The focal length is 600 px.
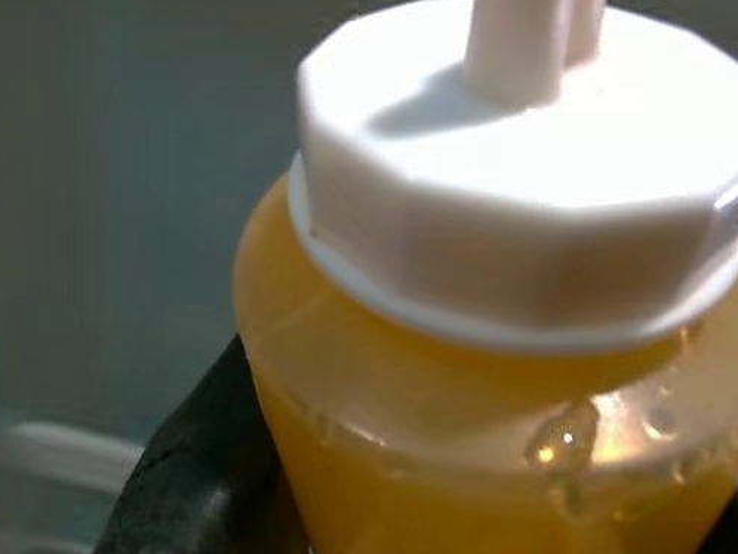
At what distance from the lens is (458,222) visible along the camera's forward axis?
2.24 inches

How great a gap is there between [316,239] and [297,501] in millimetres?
28

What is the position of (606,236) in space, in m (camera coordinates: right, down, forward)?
(0.024, -0.004, 0.059)

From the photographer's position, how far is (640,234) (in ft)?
0.196

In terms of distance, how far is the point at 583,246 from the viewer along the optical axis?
0.192 ft

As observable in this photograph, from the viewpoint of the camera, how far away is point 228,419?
0.201 ft

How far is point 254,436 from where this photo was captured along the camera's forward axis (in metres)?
0.061

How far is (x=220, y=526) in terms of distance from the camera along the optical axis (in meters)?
0.057

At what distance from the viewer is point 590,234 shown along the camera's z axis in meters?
0.059

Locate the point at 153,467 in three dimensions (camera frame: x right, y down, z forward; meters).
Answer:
(-0.022, 0.019, 0.061)

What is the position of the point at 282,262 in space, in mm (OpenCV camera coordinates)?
(-9, -1, 63)

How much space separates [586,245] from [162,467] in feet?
0.158

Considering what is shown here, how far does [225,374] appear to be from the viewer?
6.5 centimetres

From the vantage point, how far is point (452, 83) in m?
0.062
